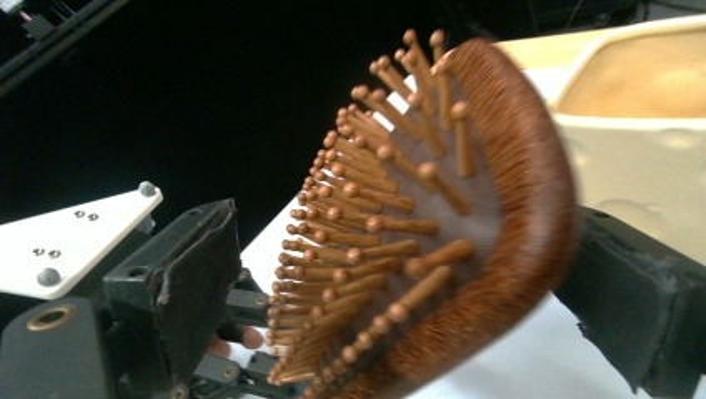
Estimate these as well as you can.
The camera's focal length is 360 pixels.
Would pixel [691, 150] be more than 9 inches from the camera in this shot?
Answer:
No
Give me the range from the camera to pixel [603, 108]. [inches] Reply in plain English.
Answer:
It's about 8.6 inches away.
Work out how far pixel [523, 59] is from the camera's viewpoint. [inches] Reply in plain English.
Answer:
It's roughly 17.8 inches from the lens.
Tell me the distance from the viewpoint to pixel [64, 256]. [inches] Reply in plain English.
Answer:
Maybe 5.8 inches.
How far off is pixel [648, 226] from whoever took this picture? [inches] Reply in plain English.
Answer:
Approximately 7.5 inches.
How distant is pixel [648, 226] from pixel [218, 211]? [inches] Reply in plain English.
Answer:
That's roughly 8.6 inches.
In this image, which is closer: pixel [223, 77] or pixel [218, 211]? Reply in plain English.
Answer:
Pixel [218, 211].
